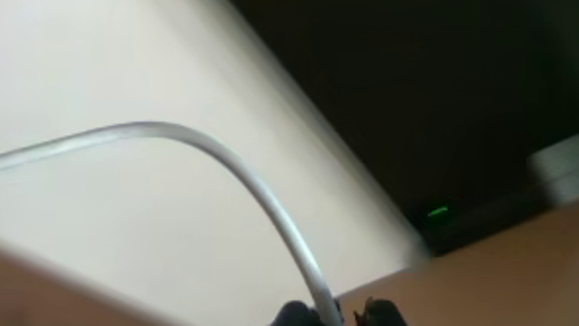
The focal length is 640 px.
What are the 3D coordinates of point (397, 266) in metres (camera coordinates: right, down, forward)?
(0.180, 0.169, 1.059)

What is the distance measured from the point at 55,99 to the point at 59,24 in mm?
89

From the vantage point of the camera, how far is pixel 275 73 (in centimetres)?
68.9

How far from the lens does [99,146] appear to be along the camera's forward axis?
0.665 metres

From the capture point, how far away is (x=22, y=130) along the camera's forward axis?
62.2 centimetres

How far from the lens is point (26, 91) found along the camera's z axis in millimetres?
584

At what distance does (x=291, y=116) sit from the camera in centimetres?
70.4

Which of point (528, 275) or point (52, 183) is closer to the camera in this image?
point (52, 183)

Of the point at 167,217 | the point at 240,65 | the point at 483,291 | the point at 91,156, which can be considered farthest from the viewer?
the point at 483,291

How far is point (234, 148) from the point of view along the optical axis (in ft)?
2.351

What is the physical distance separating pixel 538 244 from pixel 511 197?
0.344 ft

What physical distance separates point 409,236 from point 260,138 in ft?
1.427

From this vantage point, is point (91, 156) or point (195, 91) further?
point (91, 156)

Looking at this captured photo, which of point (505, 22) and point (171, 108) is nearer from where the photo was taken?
point (171, 108)

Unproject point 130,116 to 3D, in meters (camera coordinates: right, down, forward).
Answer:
(-0.155, -0.046, 0.639)

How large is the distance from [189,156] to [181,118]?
6.3 cm

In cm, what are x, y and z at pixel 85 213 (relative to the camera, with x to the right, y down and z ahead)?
(-23.0, 5.5, 75.2)

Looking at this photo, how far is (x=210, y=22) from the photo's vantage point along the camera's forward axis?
1.895ft

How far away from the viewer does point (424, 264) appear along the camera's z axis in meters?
1.062

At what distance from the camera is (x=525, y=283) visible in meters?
0.972

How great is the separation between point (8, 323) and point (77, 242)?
0.112 metres

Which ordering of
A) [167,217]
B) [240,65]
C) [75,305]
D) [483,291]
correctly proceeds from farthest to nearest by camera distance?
[483,291] → [75,305] → [167,217] → [240,65]

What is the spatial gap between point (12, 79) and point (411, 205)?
26.03 inches
